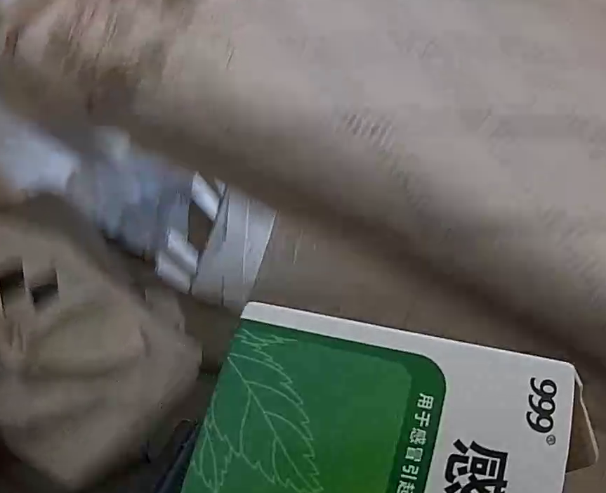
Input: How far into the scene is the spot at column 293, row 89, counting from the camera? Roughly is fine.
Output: 22cm.
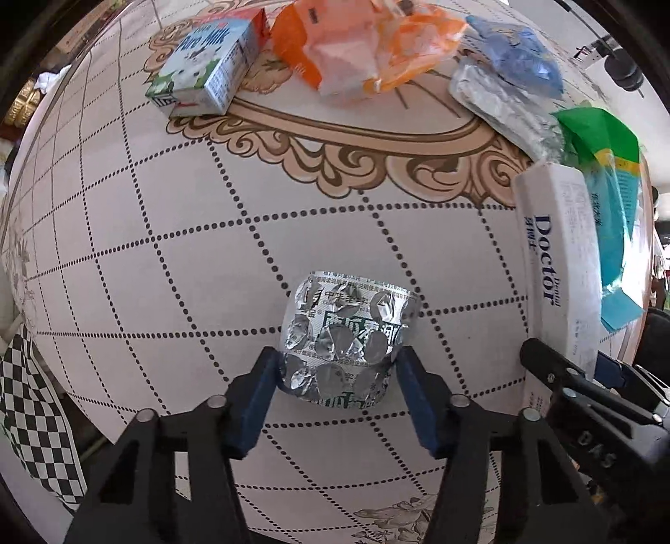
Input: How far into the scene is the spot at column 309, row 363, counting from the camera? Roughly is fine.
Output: 10cm.
